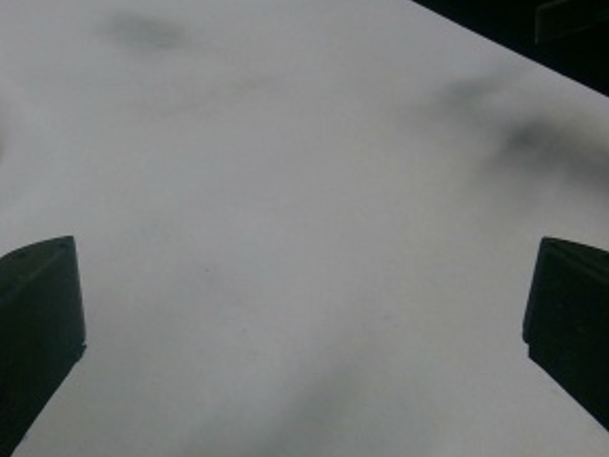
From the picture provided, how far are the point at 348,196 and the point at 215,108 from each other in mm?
95

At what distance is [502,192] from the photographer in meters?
0.305

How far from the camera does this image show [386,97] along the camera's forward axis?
351 mm

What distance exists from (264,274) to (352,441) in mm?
71

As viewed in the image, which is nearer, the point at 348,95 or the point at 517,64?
the point at 348,95

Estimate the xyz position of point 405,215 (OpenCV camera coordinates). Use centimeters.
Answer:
(5.4, -0.7, 25.2)

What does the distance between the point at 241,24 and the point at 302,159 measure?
0.172m

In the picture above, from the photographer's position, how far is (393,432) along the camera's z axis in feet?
0.527

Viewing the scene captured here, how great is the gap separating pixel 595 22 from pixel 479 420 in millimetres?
287

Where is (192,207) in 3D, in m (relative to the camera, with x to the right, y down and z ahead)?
(-0.051, -0.010, 0.204)

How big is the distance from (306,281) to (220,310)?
0.136 feet

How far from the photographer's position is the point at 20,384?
0.066 m

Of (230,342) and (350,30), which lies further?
(350,30)

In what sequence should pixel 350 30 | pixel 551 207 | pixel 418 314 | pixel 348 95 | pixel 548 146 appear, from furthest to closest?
pixel 350 30
pixel 548 146
pixel 348 95
pixel 551 207
pixel 418 314

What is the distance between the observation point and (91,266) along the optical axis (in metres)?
0.165

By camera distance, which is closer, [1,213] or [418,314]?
[1,213]

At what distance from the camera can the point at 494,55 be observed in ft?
1.671

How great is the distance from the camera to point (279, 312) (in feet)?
0.590

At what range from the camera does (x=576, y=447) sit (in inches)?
7.18

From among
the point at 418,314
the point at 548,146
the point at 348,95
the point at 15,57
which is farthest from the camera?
the point at 548,146

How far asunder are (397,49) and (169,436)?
39.4 centimetres

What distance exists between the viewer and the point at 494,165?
32.8cm

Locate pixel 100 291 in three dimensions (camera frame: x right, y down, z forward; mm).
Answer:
(-74, 23, 160)
